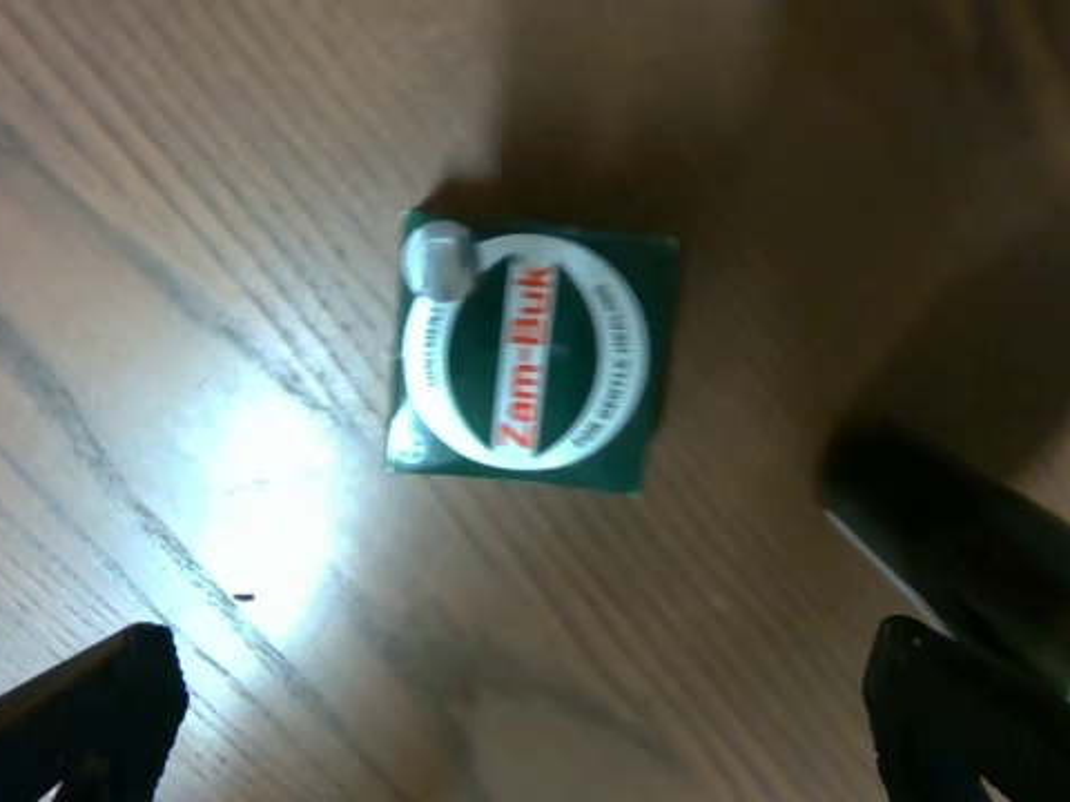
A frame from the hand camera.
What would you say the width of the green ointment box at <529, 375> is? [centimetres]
Approx. 6.1 cm.
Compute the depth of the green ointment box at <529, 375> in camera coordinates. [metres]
Approx. 0.167 m.
